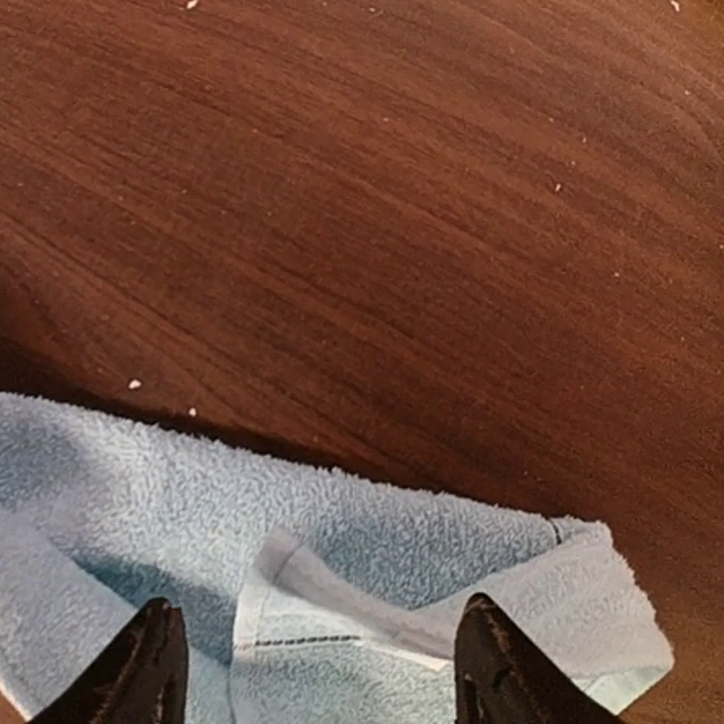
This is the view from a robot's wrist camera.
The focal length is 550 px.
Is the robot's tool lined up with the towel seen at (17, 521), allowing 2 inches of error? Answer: no
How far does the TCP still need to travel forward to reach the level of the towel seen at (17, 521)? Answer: about 5.6 centimetres
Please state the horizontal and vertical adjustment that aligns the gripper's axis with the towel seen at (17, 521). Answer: left by 9.8 centimetres, down by 3.3 centimetres
